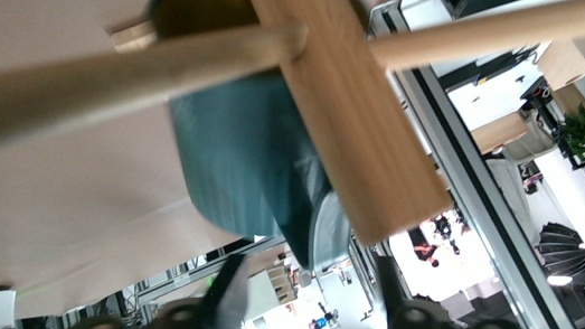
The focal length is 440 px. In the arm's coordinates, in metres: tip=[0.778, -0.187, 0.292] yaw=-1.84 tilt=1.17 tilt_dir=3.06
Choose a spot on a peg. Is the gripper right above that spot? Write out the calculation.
Peg: at (132, 75)
Spot straight below the gripper: (299, 270)
Error right in the image: about -0.005 m
Error up in the image: about 0.115 m
Image right, in the arm's axes = (cos(yaw), sin(yaw)) = (cos(-1.84), sin(-1.84)) = (-0.266, -0.964)
Image up, in the arm's axes = (-sin(yaw), cos(yaw)) = (0.964, -0.266)
Move = error right * image right + error up * image up = -0.005 * (-0.266, -0.964) + 0.115 * (0.964, -0.266) = (0.112, -0.026) m
Target = tip + move = (0.778, -0.187) + (0.112, -0.026) = (0.890, -0.213) m
Length of the move = sqrt(0.112^2 + (-0.026)^2) = 0.115 m
Lined up (within 0.02 m)? 0.115 >= 0.02, so no
